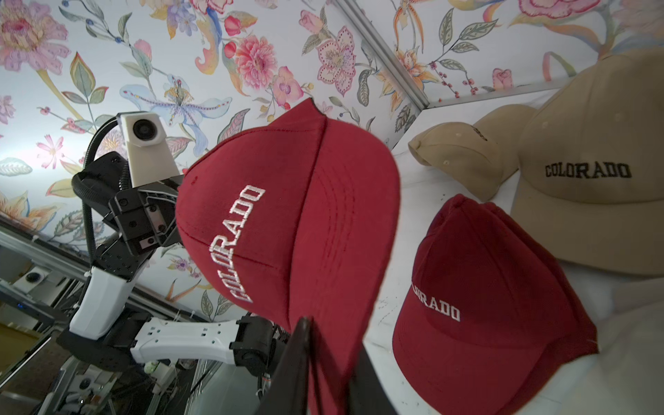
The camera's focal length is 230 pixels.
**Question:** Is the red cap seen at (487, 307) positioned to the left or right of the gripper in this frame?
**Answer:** right

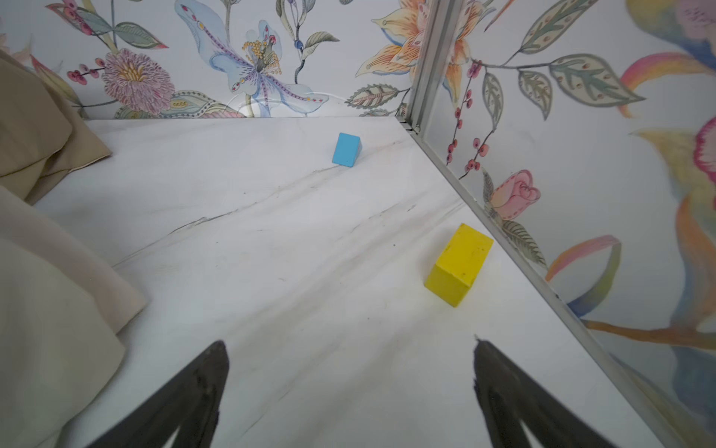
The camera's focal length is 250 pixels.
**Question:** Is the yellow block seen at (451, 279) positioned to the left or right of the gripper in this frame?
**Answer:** right

